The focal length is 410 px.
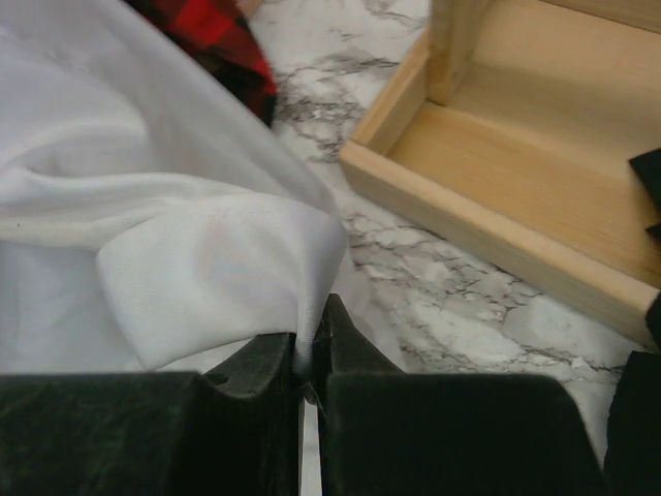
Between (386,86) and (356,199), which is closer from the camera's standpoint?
(386,86)

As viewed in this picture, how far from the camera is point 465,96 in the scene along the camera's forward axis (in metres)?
0.329

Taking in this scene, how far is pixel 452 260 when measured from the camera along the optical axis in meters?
0.297

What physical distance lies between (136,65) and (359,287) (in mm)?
200

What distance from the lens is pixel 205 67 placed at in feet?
1.105

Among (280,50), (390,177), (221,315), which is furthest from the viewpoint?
(280,50)

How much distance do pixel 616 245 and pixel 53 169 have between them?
31.5cm

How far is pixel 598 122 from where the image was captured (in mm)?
298

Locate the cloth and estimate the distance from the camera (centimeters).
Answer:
(155, 237), 10.8 centimeters

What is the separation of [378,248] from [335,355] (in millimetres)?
230

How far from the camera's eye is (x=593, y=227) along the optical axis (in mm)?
278

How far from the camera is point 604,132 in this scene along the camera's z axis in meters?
0.295

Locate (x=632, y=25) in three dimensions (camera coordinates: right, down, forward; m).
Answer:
(0.234, -0.175, 0.313)

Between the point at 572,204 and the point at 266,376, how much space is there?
0.933 feet

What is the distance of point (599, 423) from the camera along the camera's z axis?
0.248 m

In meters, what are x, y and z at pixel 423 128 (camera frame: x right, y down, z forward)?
(0.074, -0.098, 0.329)

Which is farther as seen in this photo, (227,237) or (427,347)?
(427,347)

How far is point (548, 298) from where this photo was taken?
0.276 meters
